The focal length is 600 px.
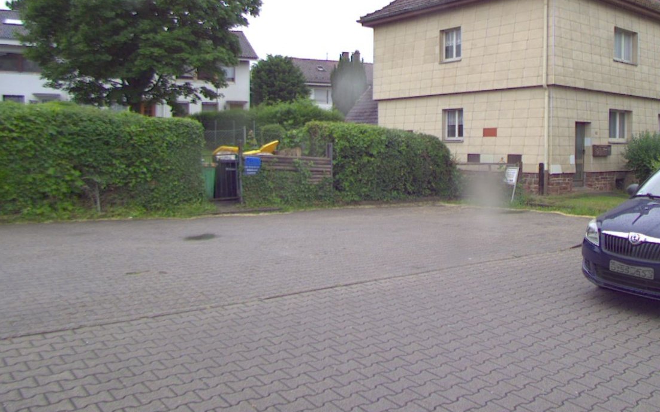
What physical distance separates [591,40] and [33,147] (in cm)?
1516

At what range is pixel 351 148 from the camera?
15.8m

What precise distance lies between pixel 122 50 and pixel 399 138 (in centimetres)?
1930

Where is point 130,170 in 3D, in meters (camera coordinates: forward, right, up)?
(12.61, -3.97, 0.71)

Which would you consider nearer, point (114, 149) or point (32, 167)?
point (32, 167)

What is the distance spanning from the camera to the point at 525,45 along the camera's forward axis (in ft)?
56.0

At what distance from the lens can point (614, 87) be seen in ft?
60.0

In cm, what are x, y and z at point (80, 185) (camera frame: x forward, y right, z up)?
(1247, -488, 42)

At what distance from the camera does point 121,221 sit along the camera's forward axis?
11608mm

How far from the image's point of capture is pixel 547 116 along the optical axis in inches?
660

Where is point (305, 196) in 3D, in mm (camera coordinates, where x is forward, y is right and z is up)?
(14974, -569, 247)

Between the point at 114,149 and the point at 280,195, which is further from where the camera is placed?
the point at 280,195

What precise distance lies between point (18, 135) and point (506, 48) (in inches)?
515

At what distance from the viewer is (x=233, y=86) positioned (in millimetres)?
44386

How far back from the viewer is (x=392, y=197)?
54.5 ft

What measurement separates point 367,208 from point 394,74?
28.7 ft

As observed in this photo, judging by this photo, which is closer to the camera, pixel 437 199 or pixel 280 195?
pixel 280 195

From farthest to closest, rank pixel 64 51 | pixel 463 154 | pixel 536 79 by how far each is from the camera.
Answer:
1. pixel 64 51
2. pixel 463 154
3. pixel 536 79

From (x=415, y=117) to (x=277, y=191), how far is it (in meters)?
8.57

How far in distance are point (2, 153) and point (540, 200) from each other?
40.9ft

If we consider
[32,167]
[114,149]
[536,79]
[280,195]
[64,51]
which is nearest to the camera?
[32,167]

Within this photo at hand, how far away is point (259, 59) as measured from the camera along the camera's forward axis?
53966 millimetres

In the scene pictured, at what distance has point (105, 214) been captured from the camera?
12181 millimetres
